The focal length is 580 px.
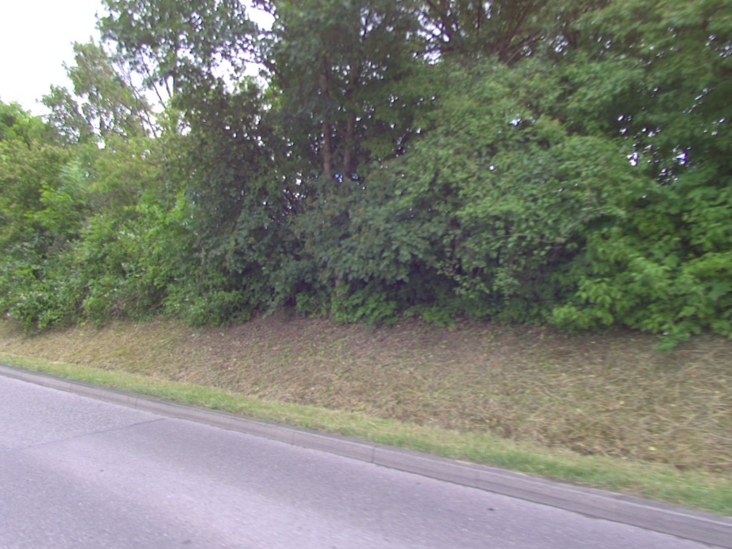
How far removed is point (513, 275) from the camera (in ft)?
22.2

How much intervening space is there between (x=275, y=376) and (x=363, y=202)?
9.15ft

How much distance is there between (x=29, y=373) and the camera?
387 inches

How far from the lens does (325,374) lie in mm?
7981

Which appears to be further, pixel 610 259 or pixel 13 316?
pixel 13 316

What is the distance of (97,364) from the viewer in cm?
1133

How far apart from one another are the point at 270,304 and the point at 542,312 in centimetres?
471

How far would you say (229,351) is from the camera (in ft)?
31.9

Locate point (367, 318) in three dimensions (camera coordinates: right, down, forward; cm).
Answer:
(2, 65, 885)

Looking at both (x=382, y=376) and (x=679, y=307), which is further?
(x=382, y=376)

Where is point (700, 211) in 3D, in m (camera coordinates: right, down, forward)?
(3.53, -0.64, 6.32)

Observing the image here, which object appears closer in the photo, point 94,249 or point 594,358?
point 594,358

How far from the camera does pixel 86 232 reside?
44.6 feet

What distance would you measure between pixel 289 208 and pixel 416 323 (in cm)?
348

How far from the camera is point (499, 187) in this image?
6555mm

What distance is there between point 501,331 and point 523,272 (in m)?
0.93

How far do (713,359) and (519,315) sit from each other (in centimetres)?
215

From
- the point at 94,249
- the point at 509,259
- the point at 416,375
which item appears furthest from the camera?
the point at 94,249

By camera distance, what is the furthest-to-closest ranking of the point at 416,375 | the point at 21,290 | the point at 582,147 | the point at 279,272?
the point at 21,290 > the point at 279,272 > the point at 416,375 > the point at 582,147

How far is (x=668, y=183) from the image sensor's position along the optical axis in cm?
623

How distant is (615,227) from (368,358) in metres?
3.48

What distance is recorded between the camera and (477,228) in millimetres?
7214

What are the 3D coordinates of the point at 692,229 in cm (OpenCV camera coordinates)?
(342, -46, 626)
